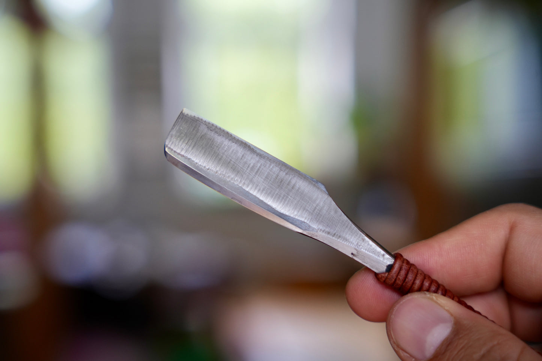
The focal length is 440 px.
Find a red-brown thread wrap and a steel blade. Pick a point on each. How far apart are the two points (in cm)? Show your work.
Red-brown thread wrap: pixel (416, 280), depth ≈ 11.8 cm
Steel blade: pixel (268, 187), depth ≈ 10.7 cm
Offset in the image plane ≈ 4.7 cm
Depth offset = 11.8 - 10.7 = 1.1 cm
Distance = √(offset in the image plane² + depth offset²) = √(4.7² + 1.1²) = 4.8 cm
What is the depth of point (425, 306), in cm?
11.7
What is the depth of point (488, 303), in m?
0.17
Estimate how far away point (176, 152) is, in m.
0.10
